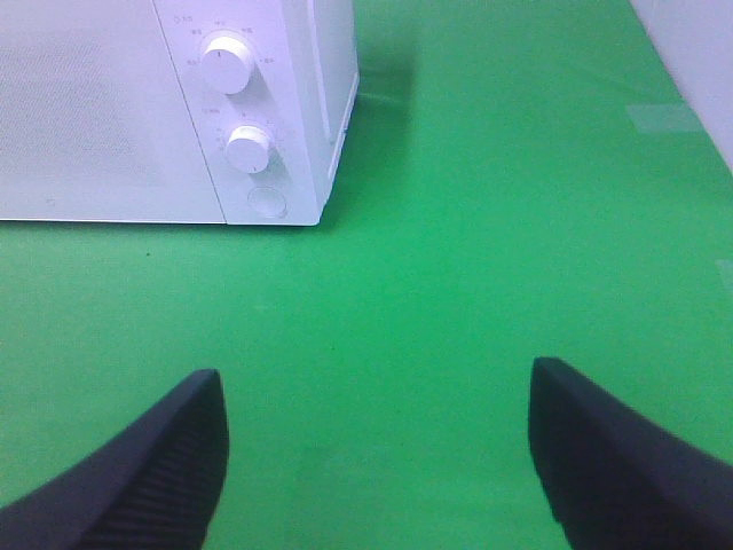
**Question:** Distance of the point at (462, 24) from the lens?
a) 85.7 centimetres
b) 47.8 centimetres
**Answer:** a

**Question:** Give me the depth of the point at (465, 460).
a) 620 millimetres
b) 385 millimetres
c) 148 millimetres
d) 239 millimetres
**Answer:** b

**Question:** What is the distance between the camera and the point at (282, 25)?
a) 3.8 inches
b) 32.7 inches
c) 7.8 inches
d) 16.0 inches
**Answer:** d

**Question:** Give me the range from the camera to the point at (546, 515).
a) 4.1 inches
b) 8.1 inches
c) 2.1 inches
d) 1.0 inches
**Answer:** a

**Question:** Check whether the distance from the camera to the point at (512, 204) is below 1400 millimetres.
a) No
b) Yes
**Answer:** b

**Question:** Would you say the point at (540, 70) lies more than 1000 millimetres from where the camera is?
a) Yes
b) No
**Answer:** b

